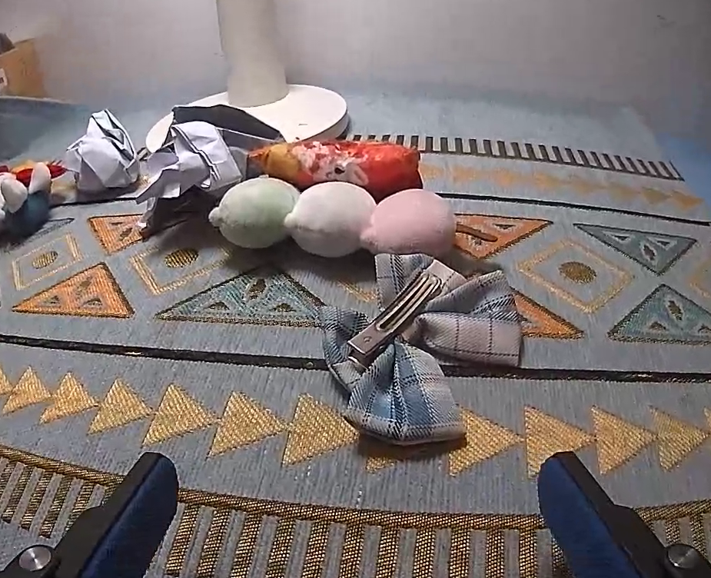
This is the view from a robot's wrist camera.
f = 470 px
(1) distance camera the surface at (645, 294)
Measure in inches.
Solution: 7.8 inches
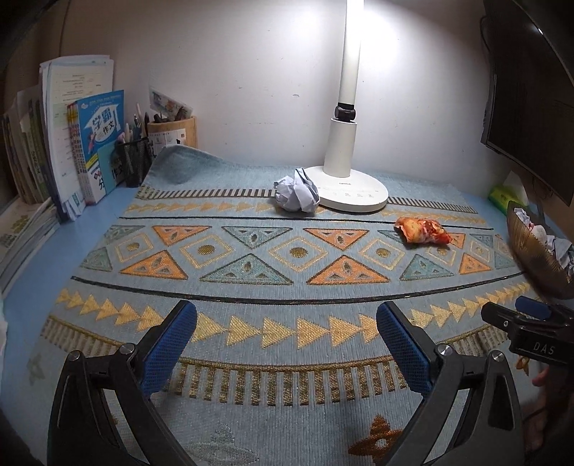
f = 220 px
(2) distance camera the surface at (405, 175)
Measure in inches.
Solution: 17.0 inches
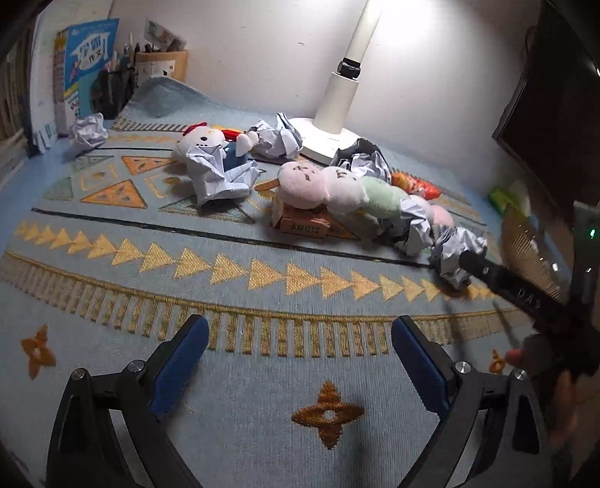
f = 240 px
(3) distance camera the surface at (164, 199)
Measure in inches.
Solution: 7.2 inches
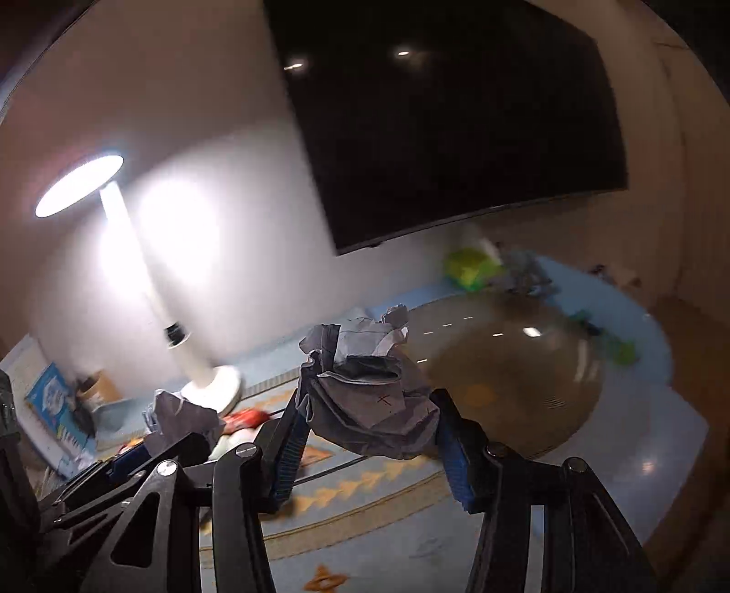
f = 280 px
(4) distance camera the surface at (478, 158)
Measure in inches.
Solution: 15.0 inches
